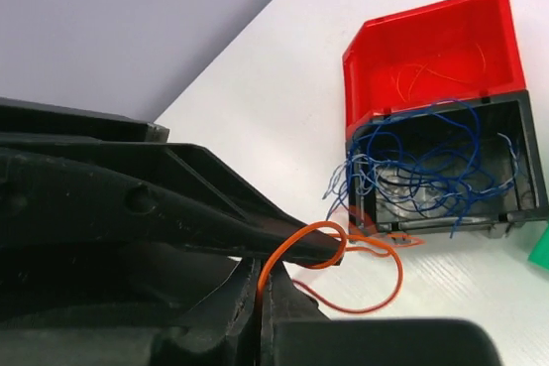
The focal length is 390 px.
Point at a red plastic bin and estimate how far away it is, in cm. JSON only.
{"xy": [413, 59], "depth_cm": 47.2}
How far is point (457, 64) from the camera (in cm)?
45.3
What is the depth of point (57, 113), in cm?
13.9
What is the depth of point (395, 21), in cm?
42.3
